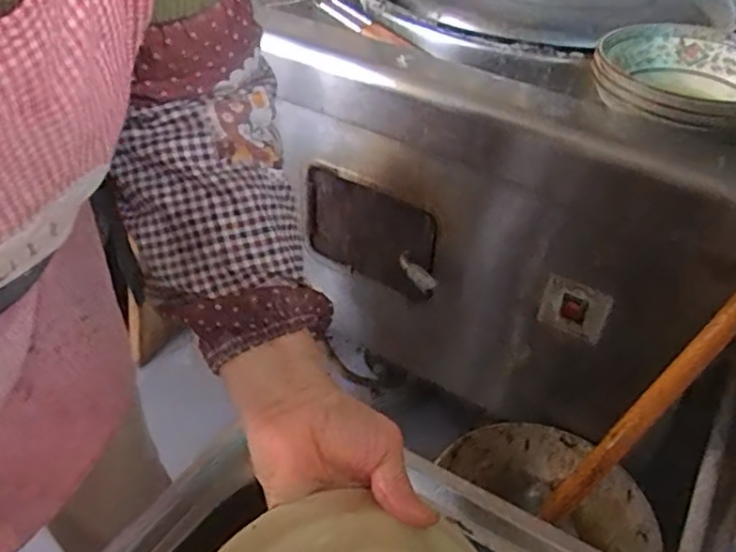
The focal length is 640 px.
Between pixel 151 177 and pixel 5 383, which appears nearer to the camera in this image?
pixel 151 177

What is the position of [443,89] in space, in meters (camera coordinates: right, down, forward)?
(0.093, -0.229, 0.783)

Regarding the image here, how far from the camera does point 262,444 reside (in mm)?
387

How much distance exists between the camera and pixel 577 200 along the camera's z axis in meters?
0.761

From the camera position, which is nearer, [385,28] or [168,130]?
[168,130]

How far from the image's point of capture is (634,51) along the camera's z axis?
34.08 inches

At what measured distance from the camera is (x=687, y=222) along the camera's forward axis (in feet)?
2.248

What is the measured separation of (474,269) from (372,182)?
189mm

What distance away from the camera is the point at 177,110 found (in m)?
0.379

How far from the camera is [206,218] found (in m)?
0.384

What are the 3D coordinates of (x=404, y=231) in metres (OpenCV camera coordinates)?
(0.052, -0.064, 0.915)

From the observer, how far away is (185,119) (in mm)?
381

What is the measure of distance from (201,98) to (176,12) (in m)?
0.065

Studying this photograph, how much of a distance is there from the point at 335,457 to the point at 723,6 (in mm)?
1197

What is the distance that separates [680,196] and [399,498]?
0.480 m

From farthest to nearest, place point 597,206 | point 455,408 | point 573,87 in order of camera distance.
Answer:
point 455,408
point 573,87
point 597,206

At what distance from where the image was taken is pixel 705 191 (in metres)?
0.664

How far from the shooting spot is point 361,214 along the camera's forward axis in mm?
942

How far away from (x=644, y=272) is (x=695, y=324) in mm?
81

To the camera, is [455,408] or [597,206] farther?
[455,408]

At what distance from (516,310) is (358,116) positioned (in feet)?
1.123

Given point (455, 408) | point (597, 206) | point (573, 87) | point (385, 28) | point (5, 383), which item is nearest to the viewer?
point (5, 383)

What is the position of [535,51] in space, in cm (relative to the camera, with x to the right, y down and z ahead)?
(23.1, -30.9, 87.1)
